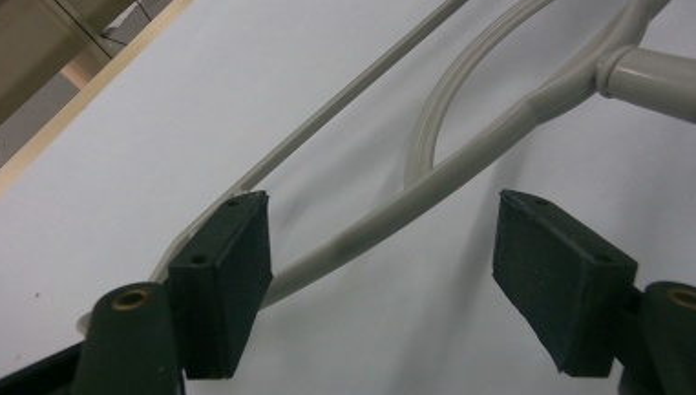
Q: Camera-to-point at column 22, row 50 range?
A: 130 cm
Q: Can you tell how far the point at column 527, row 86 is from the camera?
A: 20 cm
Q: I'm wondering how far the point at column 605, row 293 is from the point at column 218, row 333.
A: 7 cm
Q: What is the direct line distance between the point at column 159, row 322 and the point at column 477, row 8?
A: 26 cm
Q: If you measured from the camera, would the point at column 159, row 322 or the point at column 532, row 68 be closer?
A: The point at column 159, row 322
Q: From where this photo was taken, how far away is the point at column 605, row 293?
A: 7 cm
